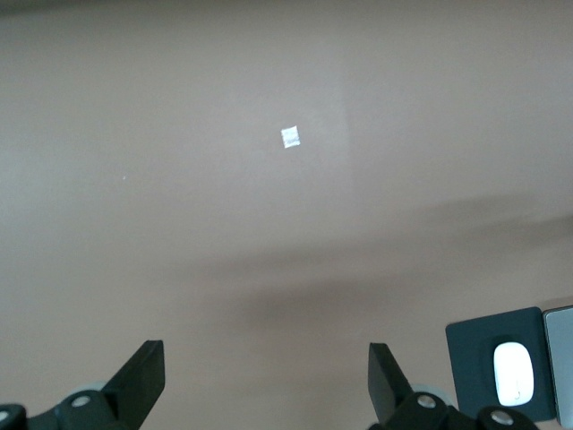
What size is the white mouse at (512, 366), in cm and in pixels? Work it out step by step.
Physical size ~ 11.1 cm
Edges: (510, 342), (517, 405)
Size in the image = sqrt((517 - 510)**2 + (405 - 342)**2) = 63 px
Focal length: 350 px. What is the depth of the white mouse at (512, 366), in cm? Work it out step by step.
Depth = focal length * physical size / size in the image = 350 * 11.1 / 63 = 61.7 cm
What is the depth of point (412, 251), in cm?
57.5
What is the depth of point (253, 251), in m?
0.580
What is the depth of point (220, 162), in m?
0.565
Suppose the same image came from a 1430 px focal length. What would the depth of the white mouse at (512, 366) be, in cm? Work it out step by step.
Depth = focal length * physical size / size in the image = 1430 * 11.1 / 63 = 252.0 cm
